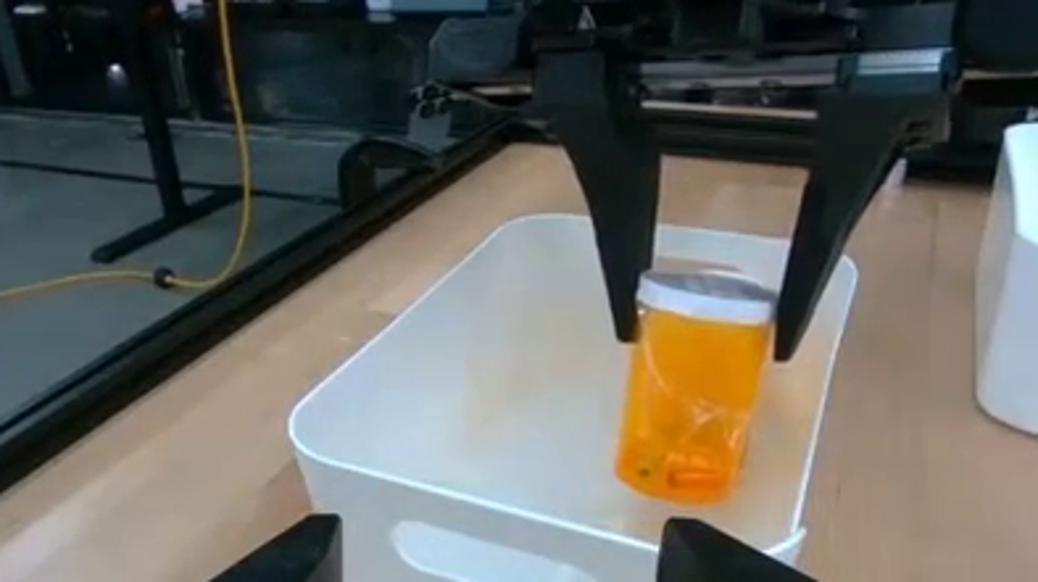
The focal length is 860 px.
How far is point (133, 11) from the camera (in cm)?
219.7
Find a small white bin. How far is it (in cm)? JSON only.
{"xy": [475, 525], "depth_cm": 20.9}
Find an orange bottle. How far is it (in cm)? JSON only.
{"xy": [699, 388], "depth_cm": 25.7}
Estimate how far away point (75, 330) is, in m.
2.400
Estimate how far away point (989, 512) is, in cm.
31.3
